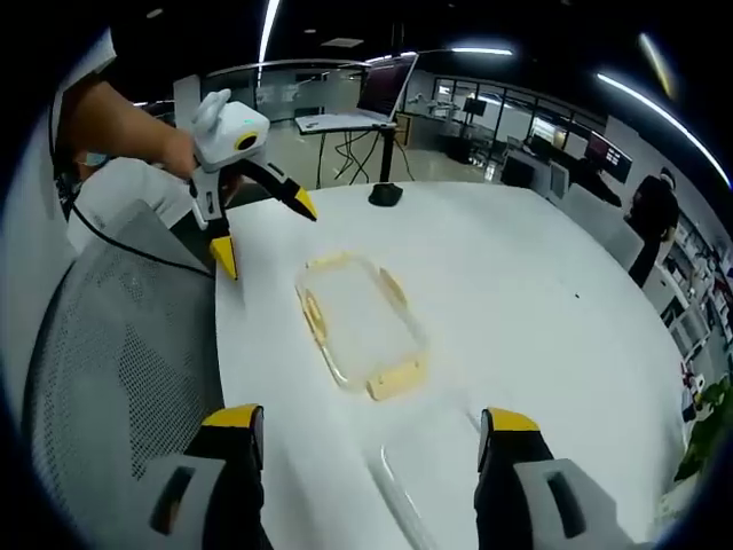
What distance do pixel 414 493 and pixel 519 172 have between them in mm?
3030

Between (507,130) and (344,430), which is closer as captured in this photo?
(344,430)

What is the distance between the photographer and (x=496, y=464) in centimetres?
5.9

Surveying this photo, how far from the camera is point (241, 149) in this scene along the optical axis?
196 mm

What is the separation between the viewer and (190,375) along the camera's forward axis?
0.627 ft

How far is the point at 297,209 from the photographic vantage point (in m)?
0.295

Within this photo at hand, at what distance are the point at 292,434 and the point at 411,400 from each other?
0.116m

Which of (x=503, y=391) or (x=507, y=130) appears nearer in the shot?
(x=503, y=391)

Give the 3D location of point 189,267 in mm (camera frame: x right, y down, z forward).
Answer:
(-251, -34, 269)

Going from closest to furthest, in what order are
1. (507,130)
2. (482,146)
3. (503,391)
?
(503,391), (507,130), (482,146)

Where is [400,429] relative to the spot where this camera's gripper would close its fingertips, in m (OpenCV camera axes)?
(0.017, 0.069, 0.065)

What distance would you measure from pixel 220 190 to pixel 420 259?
294 millimetres

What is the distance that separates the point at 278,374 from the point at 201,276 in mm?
199

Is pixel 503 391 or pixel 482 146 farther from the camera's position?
pixel 482 146

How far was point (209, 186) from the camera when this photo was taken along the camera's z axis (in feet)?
0.671

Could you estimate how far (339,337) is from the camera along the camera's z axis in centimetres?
25.6

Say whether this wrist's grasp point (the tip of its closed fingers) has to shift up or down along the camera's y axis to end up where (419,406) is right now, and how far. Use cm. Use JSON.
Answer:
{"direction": "down", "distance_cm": 5.4}

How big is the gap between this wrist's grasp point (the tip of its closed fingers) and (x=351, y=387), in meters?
0.101

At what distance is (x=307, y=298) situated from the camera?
264 millimetres

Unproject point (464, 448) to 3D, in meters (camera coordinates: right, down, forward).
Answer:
(0.089, 0.146, 0.178)

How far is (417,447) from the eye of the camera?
7.10 inches

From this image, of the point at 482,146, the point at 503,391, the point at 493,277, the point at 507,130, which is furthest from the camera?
the point at 482,146

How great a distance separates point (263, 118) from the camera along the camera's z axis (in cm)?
18.6

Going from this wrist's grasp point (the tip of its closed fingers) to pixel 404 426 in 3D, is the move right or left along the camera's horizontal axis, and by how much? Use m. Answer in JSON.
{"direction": "right", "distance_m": 0.021}

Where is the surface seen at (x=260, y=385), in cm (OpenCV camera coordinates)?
(-10.6, 9.2, 20.7)

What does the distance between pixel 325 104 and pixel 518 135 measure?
11.477 feet

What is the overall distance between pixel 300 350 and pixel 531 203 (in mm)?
862
